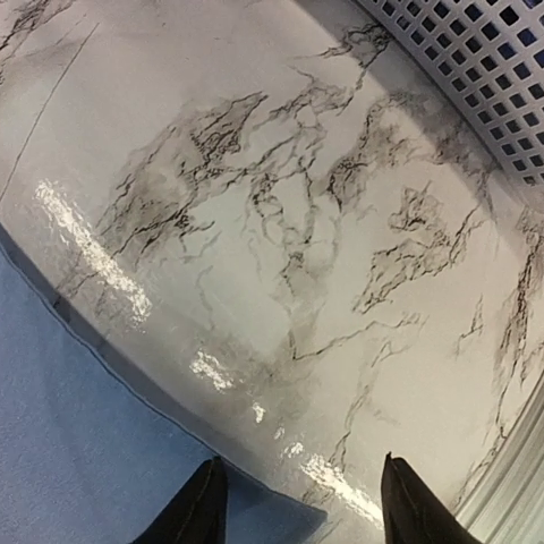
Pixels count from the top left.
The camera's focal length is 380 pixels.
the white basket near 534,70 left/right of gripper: Right.
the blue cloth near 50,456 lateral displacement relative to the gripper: 3.7 inches left.
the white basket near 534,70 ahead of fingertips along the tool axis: 3.1 inches.
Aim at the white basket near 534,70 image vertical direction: Up.
